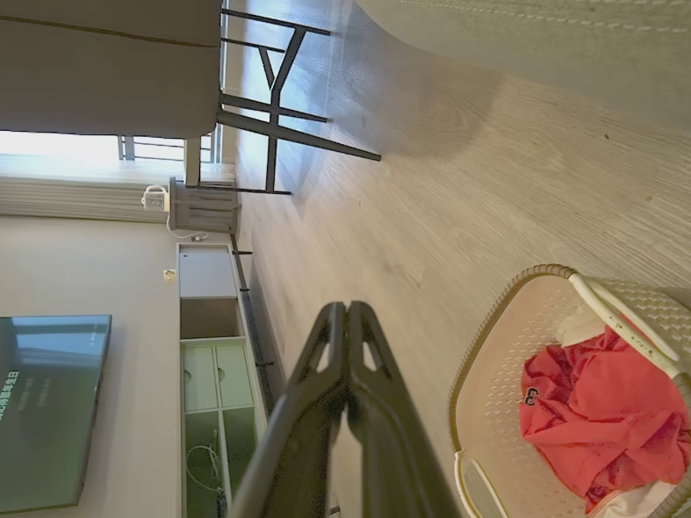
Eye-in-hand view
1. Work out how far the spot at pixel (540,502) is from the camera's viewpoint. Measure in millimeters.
Roughly 508mm from the viewpoint.
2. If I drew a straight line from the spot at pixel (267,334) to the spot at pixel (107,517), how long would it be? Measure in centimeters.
Looks like 109.9cm.
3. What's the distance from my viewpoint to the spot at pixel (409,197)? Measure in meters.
1.003m or so.
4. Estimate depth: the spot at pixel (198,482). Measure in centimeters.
Somewhere near 184.1cm.
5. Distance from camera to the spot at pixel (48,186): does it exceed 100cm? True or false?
True.
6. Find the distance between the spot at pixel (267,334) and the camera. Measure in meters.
2.506m, roughly.
